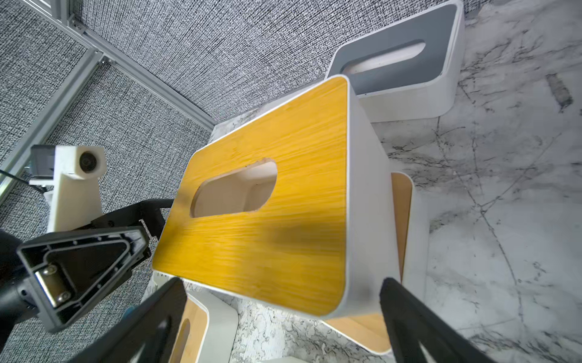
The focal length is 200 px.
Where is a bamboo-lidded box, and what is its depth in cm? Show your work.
Position in the image: (279, 232)
Endpoints: (267, 302), (326, 79)
Size in pixels = √((326 - 267)² + (302 - 79)²) = 231 px
Real size ≈ 12.4 cm
Distance = focal length × real size / size in pixels = 200 × 12.4 / 231 = 10.7 cm
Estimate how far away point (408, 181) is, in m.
0.17
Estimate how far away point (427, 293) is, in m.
0.20
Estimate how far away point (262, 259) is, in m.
0.10
